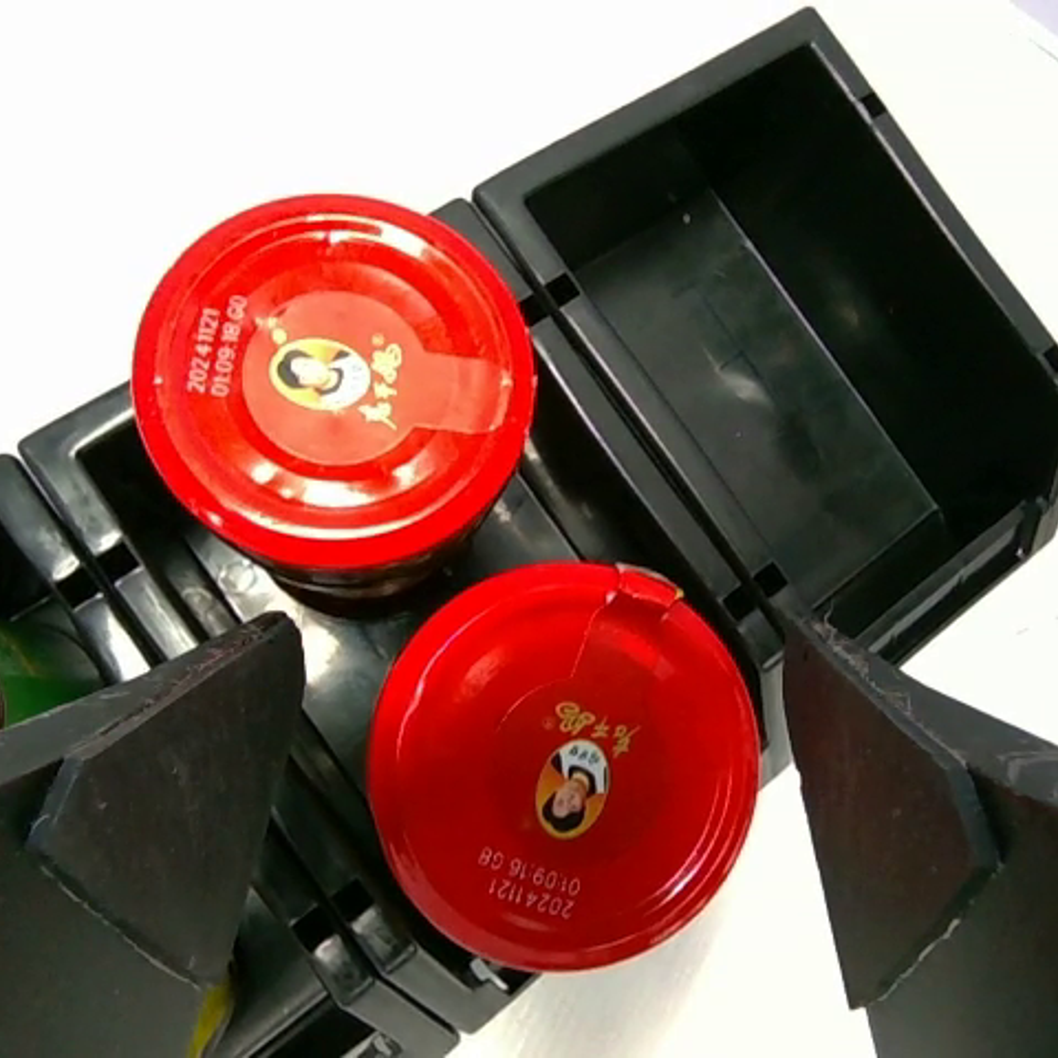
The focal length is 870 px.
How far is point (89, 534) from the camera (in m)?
0.19
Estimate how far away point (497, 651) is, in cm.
14.1
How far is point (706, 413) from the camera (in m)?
0.30
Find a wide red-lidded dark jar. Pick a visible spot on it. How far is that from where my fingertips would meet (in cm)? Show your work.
Where the fingertips would meet: at (538, 634), depth ≈ 14.9 cm
Wide red-lidded dark jar: at (565, 759), depth ≈ 14.0 cm
Ahead = object depth − fingertip depth = 14.0 − 14.9 = -0.9 cm
Right of the fingertips ≈ 0.5 cm
Down from the fingertips ≈ 1.9 cm
Distance = √(ahead² + right² + down²) = √((-0.9)² + 0.5² + 1.9²) = 2.2 cm
